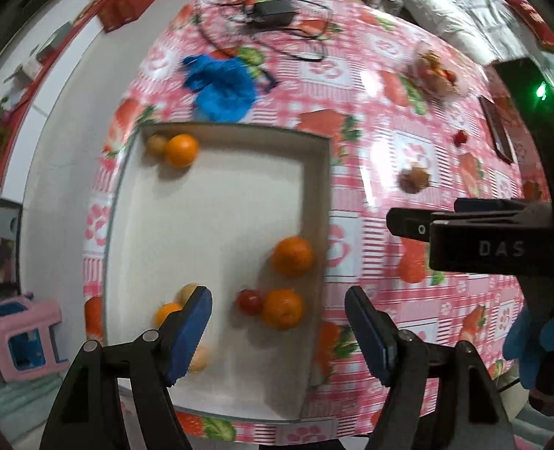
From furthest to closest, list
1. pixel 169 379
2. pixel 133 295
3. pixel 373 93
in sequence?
pixel 373 93, pixel 133 295, pixel 169 379

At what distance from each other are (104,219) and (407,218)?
0.273 m

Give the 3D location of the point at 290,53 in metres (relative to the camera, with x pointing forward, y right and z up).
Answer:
(0.259, 0.019, 0.249)

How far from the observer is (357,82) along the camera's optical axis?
0.257 m

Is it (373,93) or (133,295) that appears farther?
(373,93)

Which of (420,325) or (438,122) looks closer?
(420,325)

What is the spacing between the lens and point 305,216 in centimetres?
22.3

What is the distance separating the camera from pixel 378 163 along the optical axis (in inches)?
9.44

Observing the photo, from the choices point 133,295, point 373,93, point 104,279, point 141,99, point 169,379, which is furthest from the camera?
point 373,93

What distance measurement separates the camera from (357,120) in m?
0.247

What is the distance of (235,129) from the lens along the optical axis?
206mm

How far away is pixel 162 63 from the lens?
23.4 cm

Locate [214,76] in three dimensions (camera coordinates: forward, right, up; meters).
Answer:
(0.226, -0.077, 0.182)

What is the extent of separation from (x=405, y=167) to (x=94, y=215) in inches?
14.30

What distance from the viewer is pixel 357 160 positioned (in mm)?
238

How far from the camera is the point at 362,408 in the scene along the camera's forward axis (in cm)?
19.4

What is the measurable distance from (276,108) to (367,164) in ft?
0.407

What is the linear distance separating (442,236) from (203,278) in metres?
0.198

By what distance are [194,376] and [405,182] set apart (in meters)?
0.327

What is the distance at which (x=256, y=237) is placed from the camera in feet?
0.710

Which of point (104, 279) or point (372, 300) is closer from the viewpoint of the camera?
point (104, 279)

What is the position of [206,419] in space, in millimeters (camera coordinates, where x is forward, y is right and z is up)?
(181, -83, -226)
